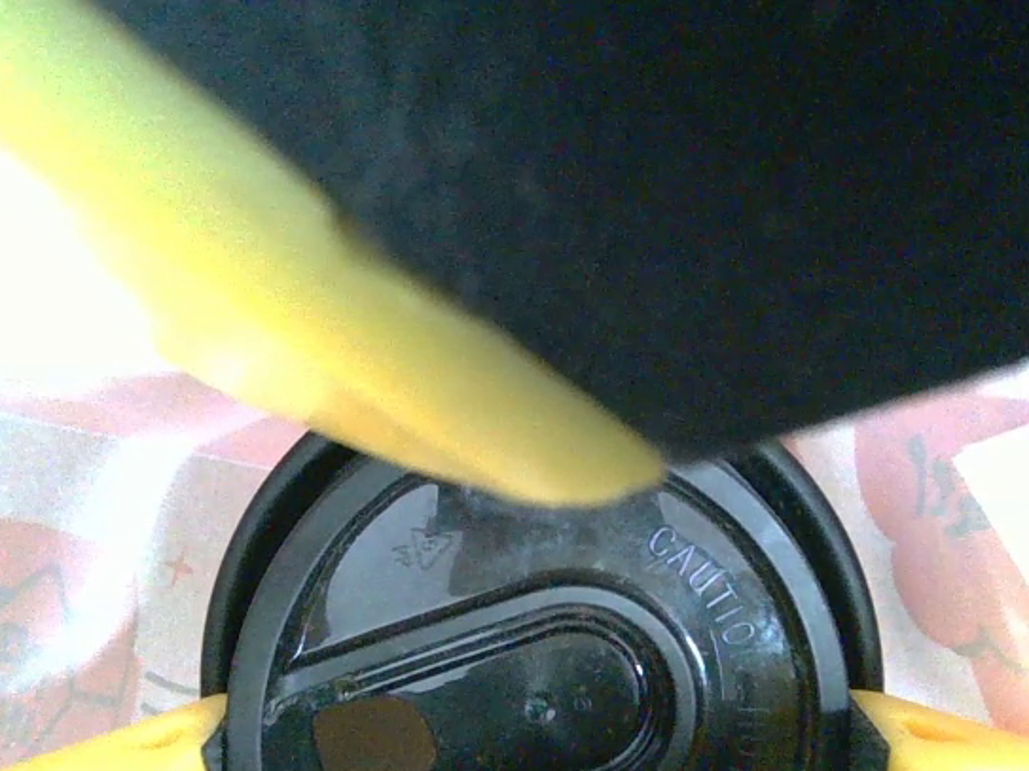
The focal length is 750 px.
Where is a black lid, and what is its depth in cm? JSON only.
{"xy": [501, 705], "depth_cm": 8.6}
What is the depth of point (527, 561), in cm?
8.6
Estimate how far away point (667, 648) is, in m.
0.09
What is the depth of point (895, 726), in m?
0.08
